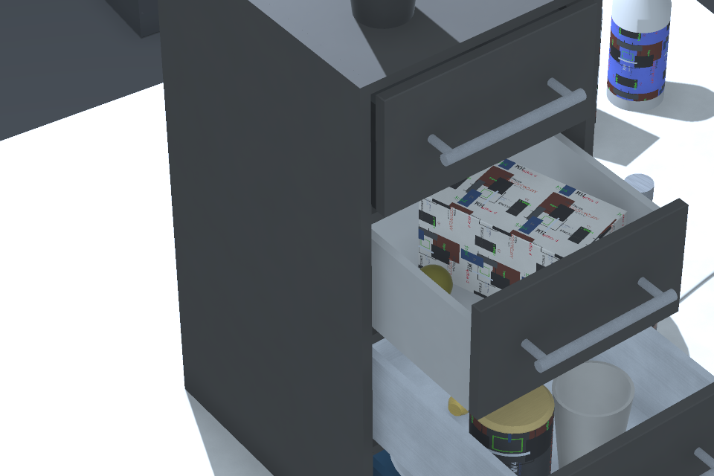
<question>Given 130 cm, is the cup seen at (590,407) nearer the camera than that?</question>
<answer>No.</answer>
<question>What depth does the camera see the box seen at (508,226) at? Use centimetres.</question>
<answer>225</answer>
<question>How much distance lies between the box seen at (508,226) and the cup seen at (590,407), point to point? Use centimetres.</question>
<answer>19</answer>
<question>What distance separates the spot at pixel (321,468) from the camera? Use centimetres.</question>
<answer>245</answer>
<question>Give me the depth of the spot at pixel (187,91). Use centimetres.</question>
<answer>236</answer>
<question>Find the distance between the spot at pixel (617,102) and the spot at pixel (187,91). Use centimetres.</question>
<answer>79</answer>
<question>Tell me the distance from the viewpoint to the spot at pixel (331,108). Use centimetres.</question>
<answer>215</answer>
<question>Estimate depth: the spot at pixel (660,327). Use centimetres.</question>
<answer>271</answer>
